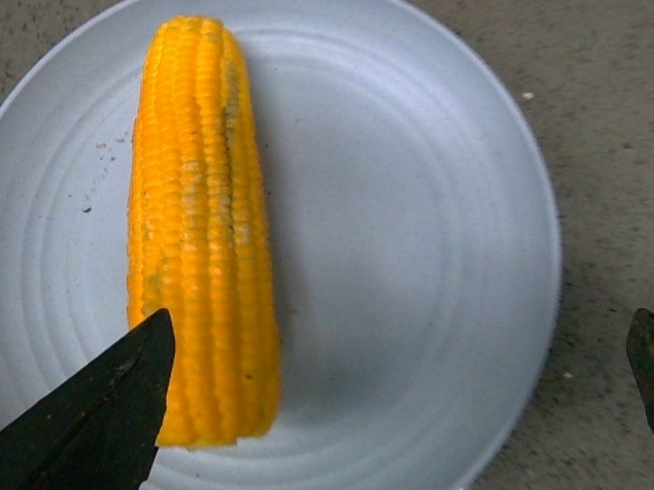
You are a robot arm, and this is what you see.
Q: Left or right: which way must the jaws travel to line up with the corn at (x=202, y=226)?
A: Looks like left.
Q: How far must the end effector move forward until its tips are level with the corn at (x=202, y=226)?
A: Around 7.3 cm forward.
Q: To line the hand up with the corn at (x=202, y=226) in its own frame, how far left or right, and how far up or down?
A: Move the gripper 5.3 cm left and 2.6 cm down.
